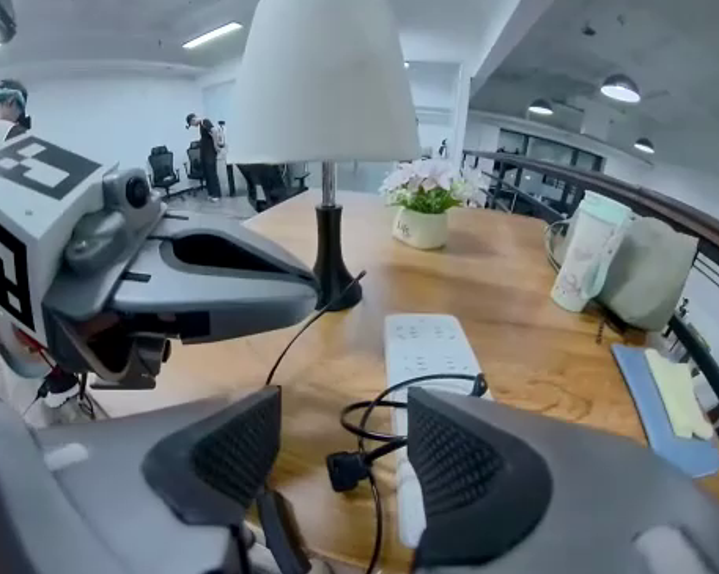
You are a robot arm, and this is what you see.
1. Seen from the camera, which is farther off, the strip near (x=430, y=349) or the plug near (x=343, y=470)?
The strip.
2. Seen from the camera, which is farther off, the point at (x=405, y=129) or the point at (x=398, y=357)?
The point at (x=398, y=357).
3. Seen from the camera, which is farther off, the point at (x=169, y=85) or the point at (x=486, y=301)?
The point at (x=169, y=85).
4. Seen from the camera, which is farther off, the point at (x=551, y=307) or the point at (x=307, y=244)?
The point at (x=307, y=244).
5. Report the depth value at the point at (x=224, y=274).
0.108 m.
6. Tell me the distance between the strip near (x=430, y=349) and the plug near (x=343, y=470).
0.142 m.
7. Give an estimate of the distance between the point at (x=307, y=244) and the point at (x=169, y=85).
5.942 m.
